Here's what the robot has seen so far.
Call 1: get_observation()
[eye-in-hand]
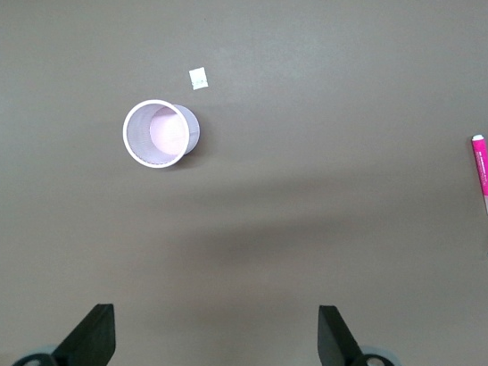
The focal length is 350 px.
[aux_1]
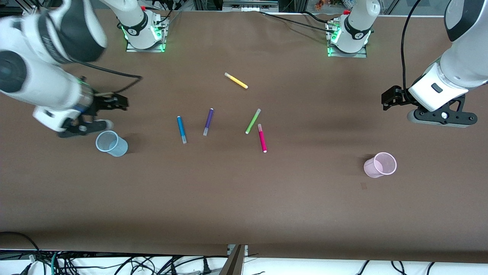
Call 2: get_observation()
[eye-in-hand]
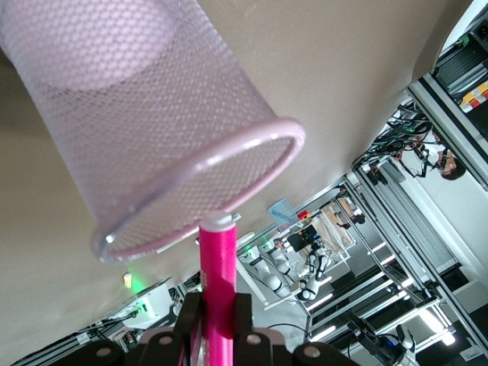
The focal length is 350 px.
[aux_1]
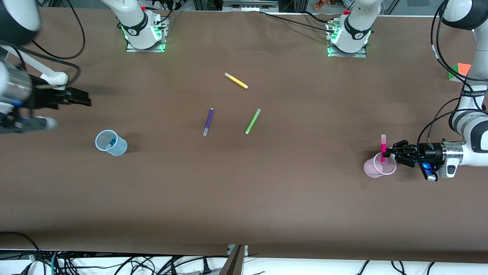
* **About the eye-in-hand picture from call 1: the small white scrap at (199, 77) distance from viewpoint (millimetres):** 537
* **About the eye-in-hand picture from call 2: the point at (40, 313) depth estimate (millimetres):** 607
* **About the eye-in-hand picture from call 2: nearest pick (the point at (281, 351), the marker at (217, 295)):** point at (281, 351)
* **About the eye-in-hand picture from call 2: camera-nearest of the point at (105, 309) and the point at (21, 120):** point at (21, 120)
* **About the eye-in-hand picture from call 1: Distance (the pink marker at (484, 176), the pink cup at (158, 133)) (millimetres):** 515
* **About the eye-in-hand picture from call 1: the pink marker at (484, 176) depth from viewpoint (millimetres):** 537
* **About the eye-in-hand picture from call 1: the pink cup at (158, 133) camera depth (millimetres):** 553
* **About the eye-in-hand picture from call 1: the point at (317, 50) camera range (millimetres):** 520
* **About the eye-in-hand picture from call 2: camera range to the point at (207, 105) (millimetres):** 109
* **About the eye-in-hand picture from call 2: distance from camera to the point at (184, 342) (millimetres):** 124
